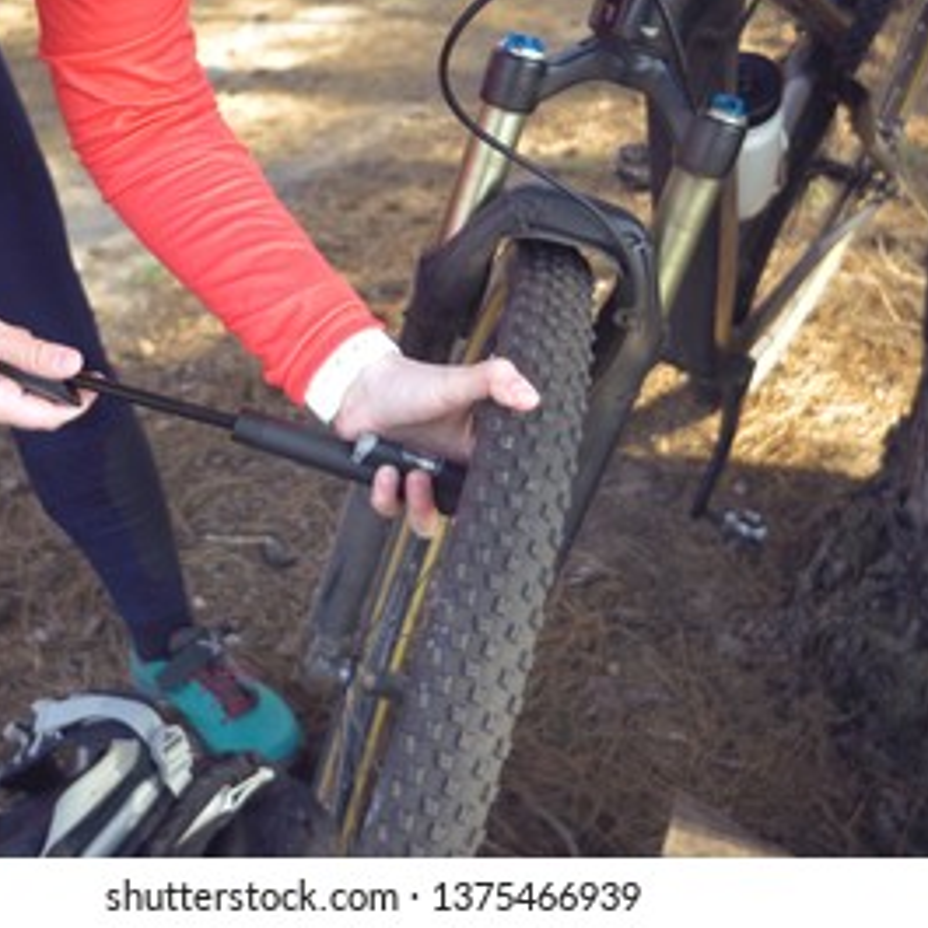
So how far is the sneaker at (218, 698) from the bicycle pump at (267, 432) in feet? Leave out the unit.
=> 1.9
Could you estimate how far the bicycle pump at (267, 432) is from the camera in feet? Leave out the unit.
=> 3.6
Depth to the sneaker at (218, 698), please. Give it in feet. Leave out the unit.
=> 5.3
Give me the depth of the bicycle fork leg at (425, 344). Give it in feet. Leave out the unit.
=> 4.2
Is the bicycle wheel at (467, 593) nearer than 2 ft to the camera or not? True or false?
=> false
